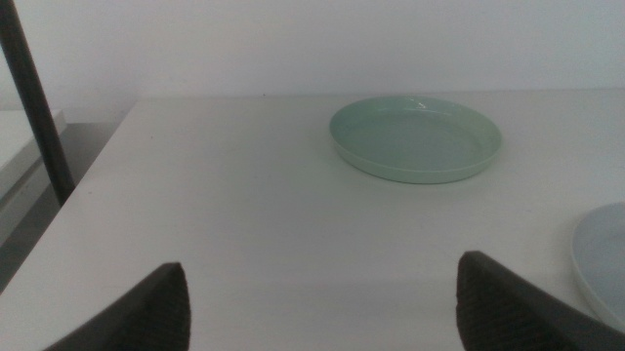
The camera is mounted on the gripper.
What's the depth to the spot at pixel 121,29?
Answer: 57.4 centimetres.
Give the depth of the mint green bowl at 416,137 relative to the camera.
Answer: 51.2 centimetres.
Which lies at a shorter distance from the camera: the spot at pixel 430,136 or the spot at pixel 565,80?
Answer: The spot at pixel 430,136.
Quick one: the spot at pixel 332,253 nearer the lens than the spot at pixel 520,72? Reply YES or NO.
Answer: YES.
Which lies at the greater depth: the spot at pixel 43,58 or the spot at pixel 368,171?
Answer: The spot at pixel 43,58.
